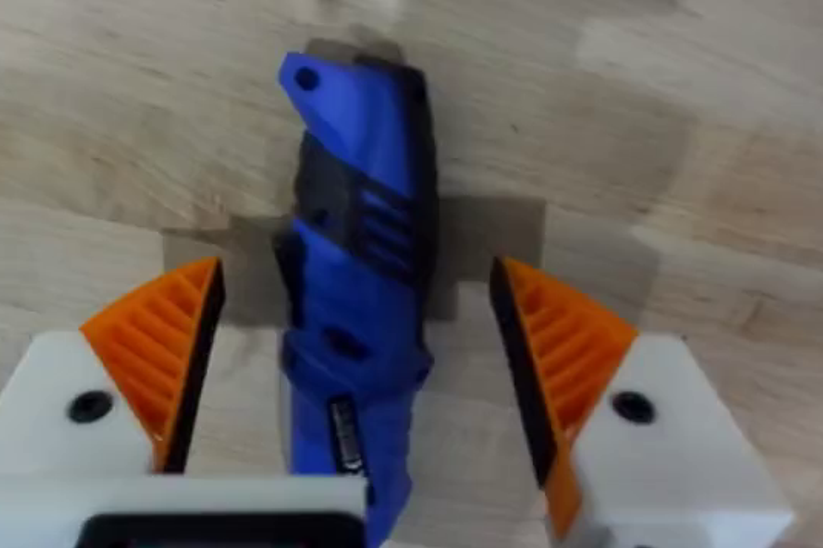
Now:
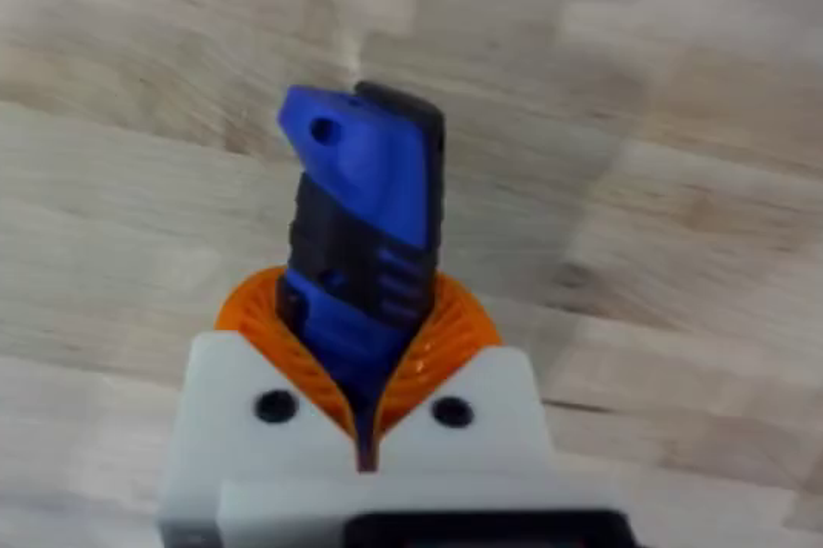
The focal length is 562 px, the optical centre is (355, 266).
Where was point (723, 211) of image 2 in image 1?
[785, 319]
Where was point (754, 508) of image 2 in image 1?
out of view
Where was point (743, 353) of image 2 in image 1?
[800, 475]
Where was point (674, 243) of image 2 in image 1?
[725, 353]
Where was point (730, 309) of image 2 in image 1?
[786, 426]
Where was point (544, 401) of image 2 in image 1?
hidden
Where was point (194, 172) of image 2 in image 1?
[158, 264]
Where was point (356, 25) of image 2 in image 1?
hidden
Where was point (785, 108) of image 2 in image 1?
out of view
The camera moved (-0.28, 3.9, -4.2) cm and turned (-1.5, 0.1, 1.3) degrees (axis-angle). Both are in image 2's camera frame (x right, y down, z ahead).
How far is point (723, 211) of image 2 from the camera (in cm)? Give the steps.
Same point in image 1: (785, 319)
Lens distortion: small
Without the rotation = (785, 319) rotated by (1.5, -0.1, -1.3) degrees = (784, 294)
Shift in y = 294 - 211 = 83 px
Pixels from centre = 294 - 266 = 28 px
Depth = (focal length * move down - pixels from centre * move ahead) / shift = (562 * 3.9 - 28 * (-4.2)) / 83 = (2191.8 - (-117.6)) / 83 = 2309.4 / 83 = 27.8 cm
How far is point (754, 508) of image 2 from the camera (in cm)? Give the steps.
Same point in image 1: out of view, so can't triangulate
Estimated depth ~ 35.6 cm
